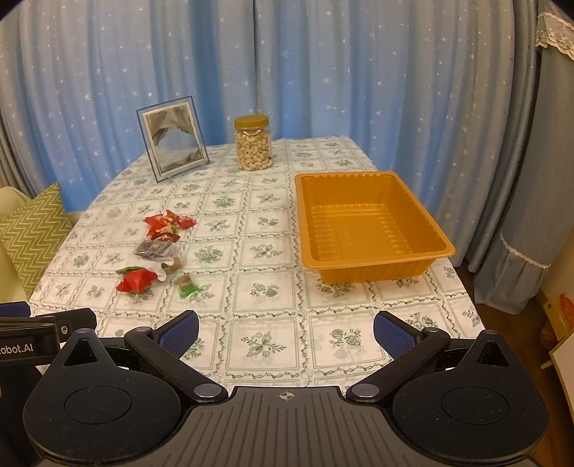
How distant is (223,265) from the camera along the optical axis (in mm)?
428

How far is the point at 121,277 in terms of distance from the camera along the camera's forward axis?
41.1 centimetres

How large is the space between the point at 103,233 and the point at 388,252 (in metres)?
0.604

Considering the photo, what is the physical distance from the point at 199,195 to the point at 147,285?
0.972 feet

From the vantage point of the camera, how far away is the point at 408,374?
61 millimetres

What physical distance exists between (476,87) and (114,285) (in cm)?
145.9

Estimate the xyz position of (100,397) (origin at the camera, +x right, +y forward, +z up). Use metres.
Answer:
(-0.043, 0.045, -0.035)

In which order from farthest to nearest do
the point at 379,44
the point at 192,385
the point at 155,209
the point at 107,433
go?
1. the point at 379,44
2. the point at 155,209
3. the point at 192,385
4. the point at 107,433

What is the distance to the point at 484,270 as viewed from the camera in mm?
1181

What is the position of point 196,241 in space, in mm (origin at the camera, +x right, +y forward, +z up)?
(-165, 482, 13)

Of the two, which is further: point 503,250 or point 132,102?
point 503,250

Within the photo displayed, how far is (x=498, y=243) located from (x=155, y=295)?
145.7cm

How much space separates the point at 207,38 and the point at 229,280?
35.64 inches

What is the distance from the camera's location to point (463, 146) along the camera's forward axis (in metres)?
1.014

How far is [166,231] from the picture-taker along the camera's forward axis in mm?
493

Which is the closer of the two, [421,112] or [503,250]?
[421,112]

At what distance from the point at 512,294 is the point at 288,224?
1.342 m

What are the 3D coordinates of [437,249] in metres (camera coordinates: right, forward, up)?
(0.223, 0.351, -0.002)

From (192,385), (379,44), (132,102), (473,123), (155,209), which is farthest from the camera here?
(473,123)

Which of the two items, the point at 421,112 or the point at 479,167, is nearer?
the point at 421,112

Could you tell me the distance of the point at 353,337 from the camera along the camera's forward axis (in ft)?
1.024

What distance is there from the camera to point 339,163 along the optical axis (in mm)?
708

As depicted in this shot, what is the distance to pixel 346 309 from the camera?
34.7 centimetres
